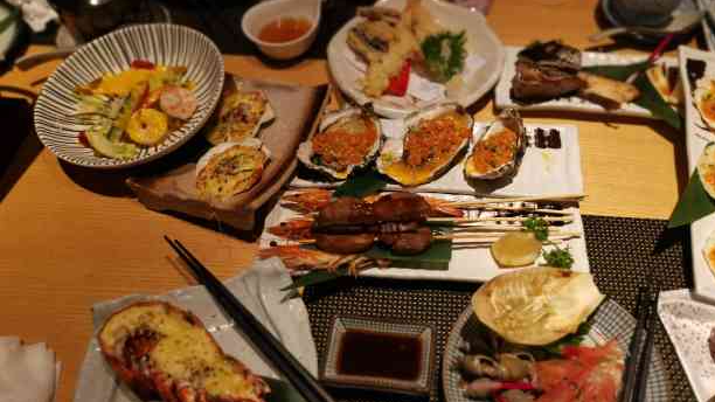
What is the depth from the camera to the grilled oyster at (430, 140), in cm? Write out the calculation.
Opposite edges: (460, 106), (393, 181)
Actual span across the line of sight ≈ 10.3 cm
Span in the image = √((460 - 393)² + (181 - 106)²) = 101 px
Focal length ≈ 640 px
Depth = focal length × actual span / span in the image = 640 × 10.3 / 101 = 65.3 cm
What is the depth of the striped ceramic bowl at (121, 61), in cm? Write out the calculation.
Opposite edges: (37, 96), (220, 96)
Actual span across the line of sight ≈ 19.6 cm
Span in the image = 220 - 37 = 183 px
Depth = focal length × actual span / span in the image = 640 × 19.6 / 183 = 68.5 cm
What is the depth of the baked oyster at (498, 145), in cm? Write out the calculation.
Opposite edges: (514, 109), (478, 181)
Actual span across the line of sight ≈ 8.1 cm
Span in the image = √((514 - 478)² + (181 - 109)²) = 80 px
Depth = focal length × actual span / span in the image = 640 × 8.1 / 80 = 64.8 cm
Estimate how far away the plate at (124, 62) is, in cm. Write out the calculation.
Opposite edges: (38, 93), (221, 93)
Actual span across the line of sight ≈ 19.6 cm
Span in the image = 221 - 38 = 183 px
Depth = focal length × actual span / span in the image = 640 × 19.6 / 183 = 68.5 cm
